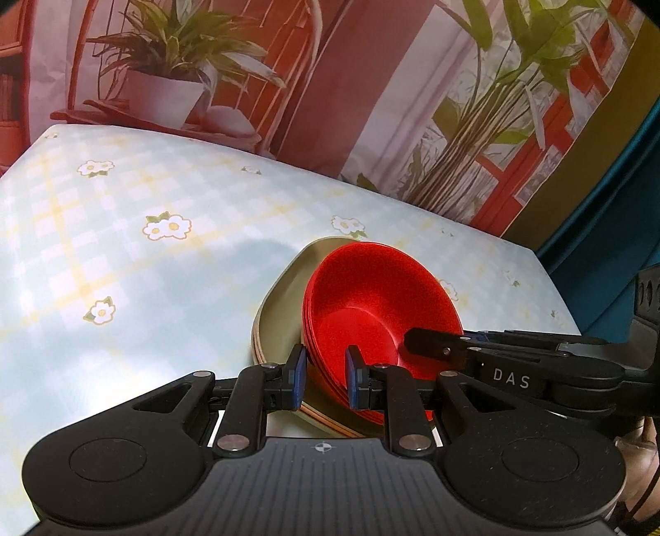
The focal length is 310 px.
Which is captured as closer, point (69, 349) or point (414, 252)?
point (69, 349)

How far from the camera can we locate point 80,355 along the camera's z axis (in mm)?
128

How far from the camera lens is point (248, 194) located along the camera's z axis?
0.980 ft

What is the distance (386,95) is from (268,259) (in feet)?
1.021

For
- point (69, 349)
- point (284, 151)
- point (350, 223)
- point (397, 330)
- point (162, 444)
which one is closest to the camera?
point (162, 444)

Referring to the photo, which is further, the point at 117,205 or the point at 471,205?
the point at 471,205

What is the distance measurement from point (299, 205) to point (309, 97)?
191mm

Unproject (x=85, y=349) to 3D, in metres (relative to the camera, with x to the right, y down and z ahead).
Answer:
(-0.134, 0.041, 0.132)

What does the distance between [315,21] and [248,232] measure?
0.299 meters

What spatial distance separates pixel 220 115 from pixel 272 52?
12.2cm

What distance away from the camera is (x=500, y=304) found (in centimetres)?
35.5

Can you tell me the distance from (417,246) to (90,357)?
1.131ft

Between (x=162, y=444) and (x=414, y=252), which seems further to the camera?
(x=414, y=252)

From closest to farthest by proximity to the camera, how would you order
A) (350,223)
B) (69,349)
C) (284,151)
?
(69,349) < (350,223) < (284,151)

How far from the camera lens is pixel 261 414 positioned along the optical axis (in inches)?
2.92

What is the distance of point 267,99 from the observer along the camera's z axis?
38.6 cm

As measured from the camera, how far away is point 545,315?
399mm

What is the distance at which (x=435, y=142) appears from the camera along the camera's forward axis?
0.436 metres

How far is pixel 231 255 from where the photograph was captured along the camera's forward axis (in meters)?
0.232

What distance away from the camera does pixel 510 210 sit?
0.527m

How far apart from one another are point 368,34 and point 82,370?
0.456 meters

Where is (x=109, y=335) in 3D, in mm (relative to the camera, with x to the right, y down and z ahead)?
(-124, 34, 145)

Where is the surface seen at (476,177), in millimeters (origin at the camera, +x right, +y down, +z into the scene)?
(268, -174, 476)
